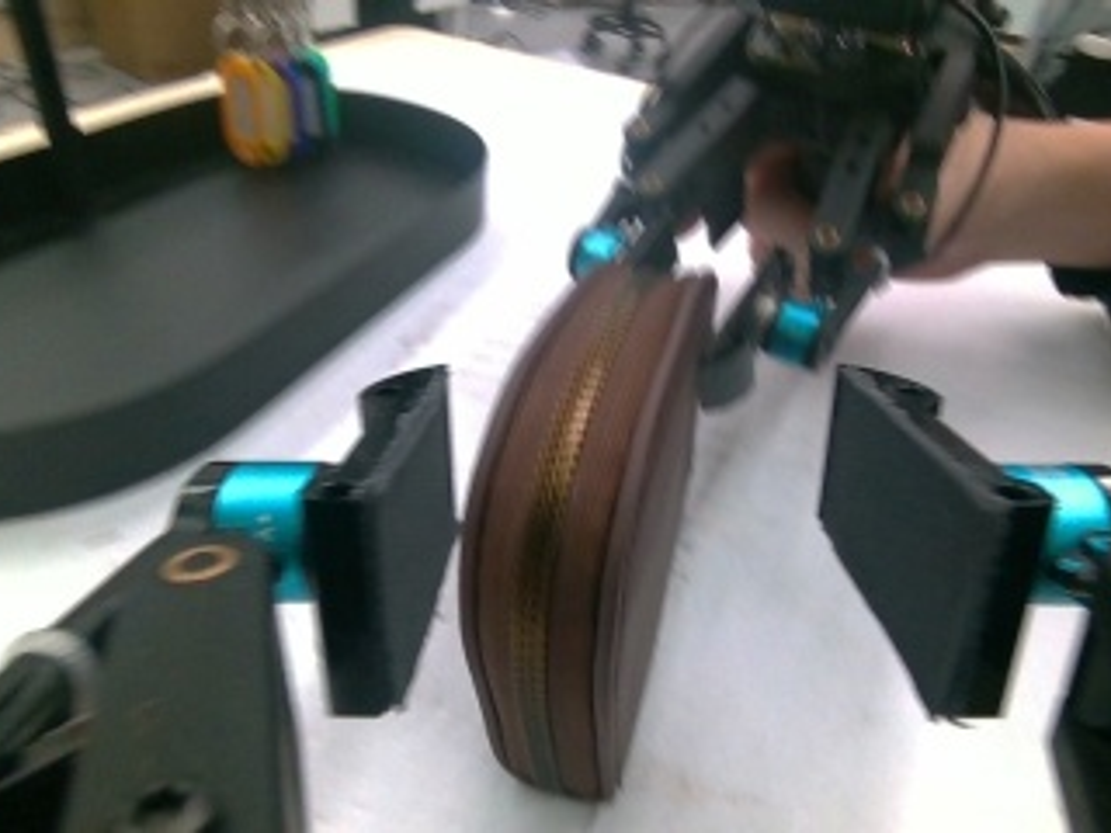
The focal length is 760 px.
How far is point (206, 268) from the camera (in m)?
0.297
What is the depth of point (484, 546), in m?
0.111
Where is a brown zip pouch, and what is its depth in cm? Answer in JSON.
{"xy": [574, 505], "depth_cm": 11.1}
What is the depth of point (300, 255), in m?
0.314
